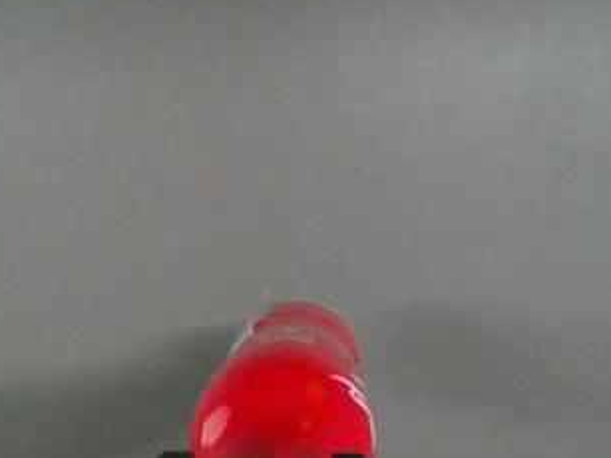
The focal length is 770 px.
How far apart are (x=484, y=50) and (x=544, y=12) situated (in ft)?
0.127

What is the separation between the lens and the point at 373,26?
1.348 ft

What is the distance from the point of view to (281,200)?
1.355 ft

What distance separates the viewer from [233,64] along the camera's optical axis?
0.408 metres

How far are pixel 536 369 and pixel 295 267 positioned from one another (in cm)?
14.6

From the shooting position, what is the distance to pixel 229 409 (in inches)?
7.58

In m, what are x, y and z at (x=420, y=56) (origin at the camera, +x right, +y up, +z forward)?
(0.062, 0.093, 0.413)

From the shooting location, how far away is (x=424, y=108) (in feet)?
1.362

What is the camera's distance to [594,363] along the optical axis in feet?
1.408

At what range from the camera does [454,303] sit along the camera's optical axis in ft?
1.385

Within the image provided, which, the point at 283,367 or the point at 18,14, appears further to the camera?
the point at 18,14

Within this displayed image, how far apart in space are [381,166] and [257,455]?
262mm

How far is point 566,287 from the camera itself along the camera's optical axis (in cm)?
42.6

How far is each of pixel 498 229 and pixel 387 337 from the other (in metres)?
0.085

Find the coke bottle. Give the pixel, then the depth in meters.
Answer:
(275, 441), 0.178 meters

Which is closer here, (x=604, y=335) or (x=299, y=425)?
(x=299, y=425)

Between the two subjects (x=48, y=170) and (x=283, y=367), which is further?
(x=48, y=170)

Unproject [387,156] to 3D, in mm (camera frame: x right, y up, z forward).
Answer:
(44, 39, 415)
